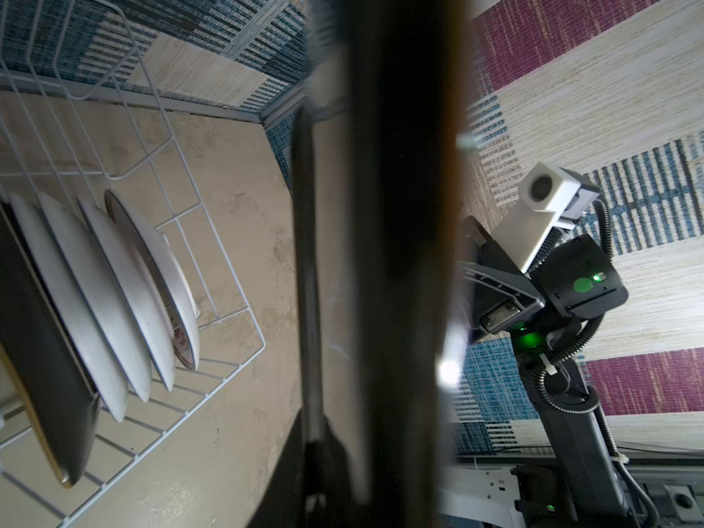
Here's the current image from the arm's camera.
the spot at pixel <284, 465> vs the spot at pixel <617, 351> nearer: the spot at pixel <284, 465>
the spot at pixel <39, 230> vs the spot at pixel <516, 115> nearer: the spot at pixel <39, 230>
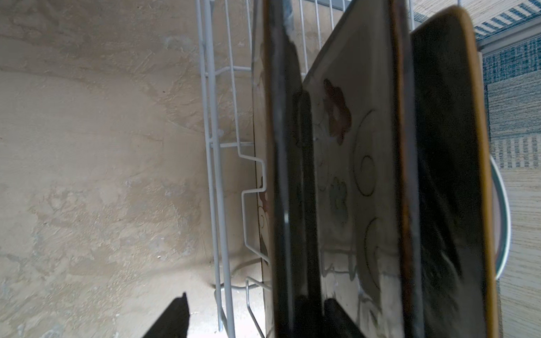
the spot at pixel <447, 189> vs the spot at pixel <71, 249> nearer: the spot at pixel <447, 189>
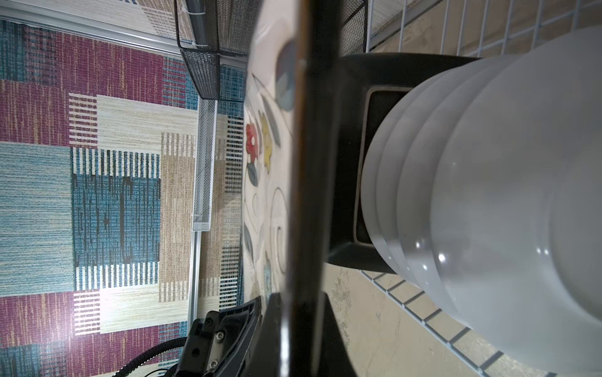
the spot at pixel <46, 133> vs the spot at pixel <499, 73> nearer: the spot at pixel <499, 73>
